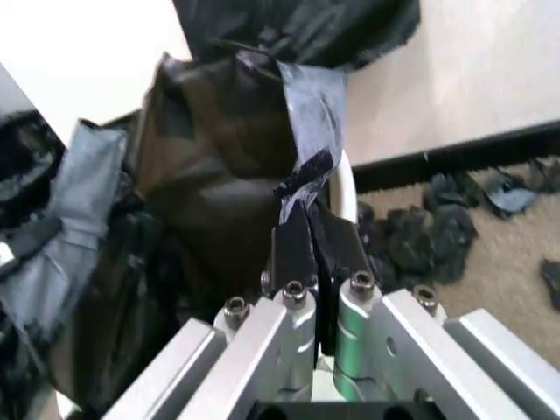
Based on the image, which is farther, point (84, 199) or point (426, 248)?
point (426, 248)

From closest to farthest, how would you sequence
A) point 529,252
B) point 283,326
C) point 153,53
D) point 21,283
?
point 283,326
point 21,283
point 529,252
point 153,53

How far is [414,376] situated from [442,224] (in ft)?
1.487

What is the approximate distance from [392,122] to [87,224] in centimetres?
44.8

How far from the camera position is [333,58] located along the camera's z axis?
1.175ft

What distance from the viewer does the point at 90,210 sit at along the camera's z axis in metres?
0.246

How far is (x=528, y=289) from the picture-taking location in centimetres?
36.3

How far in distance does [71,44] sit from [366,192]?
0.595 metres

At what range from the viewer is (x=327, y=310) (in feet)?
0.305

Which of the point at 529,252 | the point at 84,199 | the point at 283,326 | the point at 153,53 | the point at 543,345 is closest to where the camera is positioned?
the point at 283,326

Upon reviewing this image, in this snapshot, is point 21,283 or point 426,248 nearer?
point 21,283

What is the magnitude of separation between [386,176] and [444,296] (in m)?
0.195

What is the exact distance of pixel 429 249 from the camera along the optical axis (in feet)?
1.444

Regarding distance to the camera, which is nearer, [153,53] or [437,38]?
[437,38]

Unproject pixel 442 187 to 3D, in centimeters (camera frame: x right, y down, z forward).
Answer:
(28.8, -3.2, 48.7)

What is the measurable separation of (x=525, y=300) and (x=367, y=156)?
0.277 meters

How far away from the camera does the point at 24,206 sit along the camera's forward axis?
797 millimetres

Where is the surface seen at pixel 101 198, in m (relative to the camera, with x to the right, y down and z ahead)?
(-0.154, -0.009, 0.251)

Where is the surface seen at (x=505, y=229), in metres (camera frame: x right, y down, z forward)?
(0.342, 0.019, 0.416)

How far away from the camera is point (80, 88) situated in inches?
22.69

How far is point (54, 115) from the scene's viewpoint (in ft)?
2.072

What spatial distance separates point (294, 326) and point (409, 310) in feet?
0.100

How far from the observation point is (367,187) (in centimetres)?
55.4
